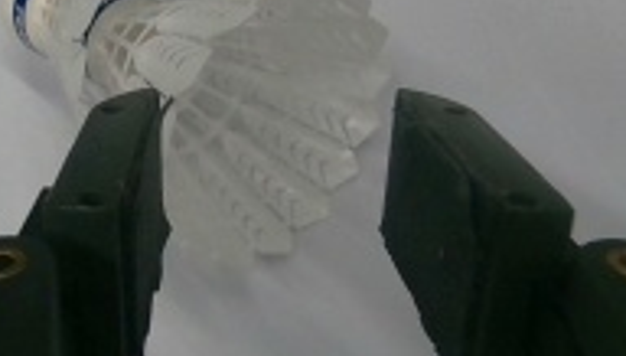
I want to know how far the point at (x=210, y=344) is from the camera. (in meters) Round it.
0.16

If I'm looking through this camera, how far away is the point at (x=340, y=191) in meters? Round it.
0.17

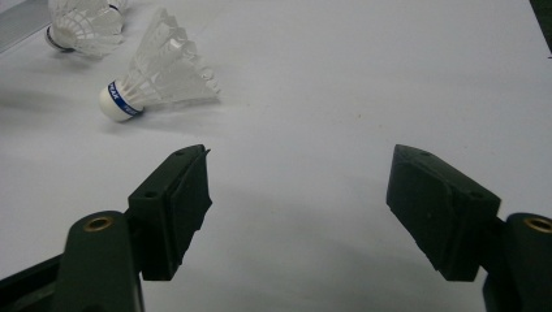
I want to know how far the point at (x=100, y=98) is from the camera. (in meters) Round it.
0.19

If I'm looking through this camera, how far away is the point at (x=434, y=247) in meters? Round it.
0.08

